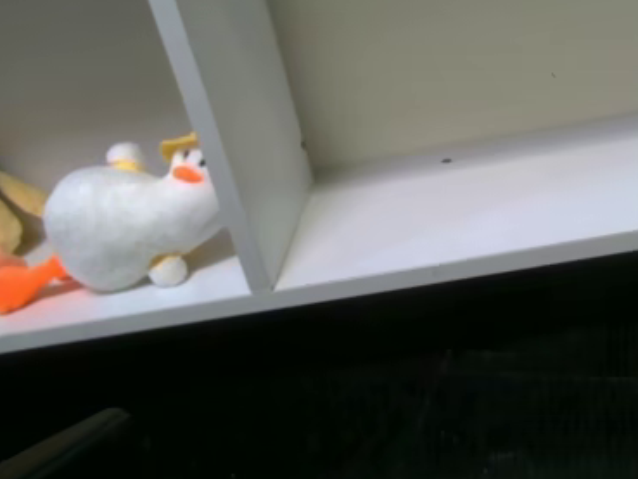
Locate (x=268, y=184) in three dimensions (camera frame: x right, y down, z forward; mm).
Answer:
(-29, -34, 361)

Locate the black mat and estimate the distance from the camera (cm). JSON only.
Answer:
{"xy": [552, 386], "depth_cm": 31.4}

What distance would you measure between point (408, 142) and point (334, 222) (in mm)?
113

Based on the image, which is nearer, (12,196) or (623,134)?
(623,134)

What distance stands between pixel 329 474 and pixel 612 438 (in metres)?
0.153

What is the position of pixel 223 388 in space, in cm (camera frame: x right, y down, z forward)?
(-6.4, 10.4, 40.8)

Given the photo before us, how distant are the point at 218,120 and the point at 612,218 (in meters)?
0.224

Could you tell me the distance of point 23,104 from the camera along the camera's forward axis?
0.462 m

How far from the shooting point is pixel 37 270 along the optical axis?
15.24 inches

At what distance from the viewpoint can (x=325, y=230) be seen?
394mm

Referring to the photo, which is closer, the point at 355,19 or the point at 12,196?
the point at 355,19

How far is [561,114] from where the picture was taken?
0.435 meters

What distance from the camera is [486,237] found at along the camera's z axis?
0.327 meters

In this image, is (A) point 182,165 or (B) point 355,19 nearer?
(A) point 182,165

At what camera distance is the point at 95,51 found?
436 mm

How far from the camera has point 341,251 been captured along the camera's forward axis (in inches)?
14.19

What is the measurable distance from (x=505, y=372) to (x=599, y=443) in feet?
0.244

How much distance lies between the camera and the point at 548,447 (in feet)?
0.915
